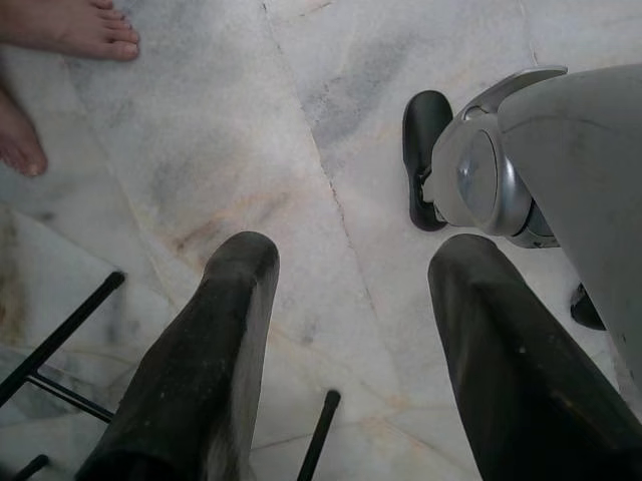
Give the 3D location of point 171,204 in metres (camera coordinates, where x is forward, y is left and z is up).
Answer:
(0.621, 0.230, 0.059)

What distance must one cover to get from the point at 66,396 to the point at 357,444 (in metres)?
0.471

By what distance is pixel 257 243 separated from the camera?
0.101m

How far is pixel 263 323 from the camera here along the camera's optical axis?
0.088 metres

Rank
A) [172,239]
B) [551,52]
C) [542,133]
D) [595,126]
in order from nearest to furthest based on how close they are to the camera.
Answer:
[595,126]
[542,133]
[551,52]
[172,239]

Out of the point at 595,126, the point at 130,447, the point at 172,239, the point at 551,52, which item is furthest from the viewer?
the point at 172,239

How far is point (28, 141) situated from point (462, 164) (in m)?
0.639

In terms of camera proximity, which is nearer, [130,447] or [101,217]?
[130,447]

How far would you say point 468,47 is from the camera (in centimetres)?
52.8

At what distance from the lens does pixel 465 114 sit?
29.1 centimetres

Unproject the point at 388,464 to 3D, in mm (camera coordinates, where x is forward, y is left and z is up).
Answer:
(683, -116, -377)

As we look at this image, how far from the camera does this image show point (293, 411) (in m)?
0.687

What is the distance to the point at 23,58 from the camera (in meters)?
0.591

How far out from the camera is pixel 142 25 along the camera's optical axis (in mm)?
562

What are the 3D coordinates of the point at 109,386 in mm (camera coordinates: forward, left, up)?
(714, 375, -255)

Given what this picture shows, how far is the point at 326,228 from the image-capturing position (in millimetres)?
603

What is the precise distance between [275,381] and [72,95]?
54.5 cm

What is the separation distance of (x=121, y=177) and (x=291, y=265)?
29.5cm

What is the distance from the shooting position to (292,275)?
0.624m

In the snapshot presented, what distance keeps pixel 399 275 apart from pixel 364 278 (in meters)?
0.054

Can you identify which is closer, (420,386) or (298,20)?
(298,20)

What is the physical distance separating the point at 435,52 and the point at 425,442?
60.1 centimetres

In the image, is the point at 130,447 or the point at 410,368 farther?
the point at 410,368
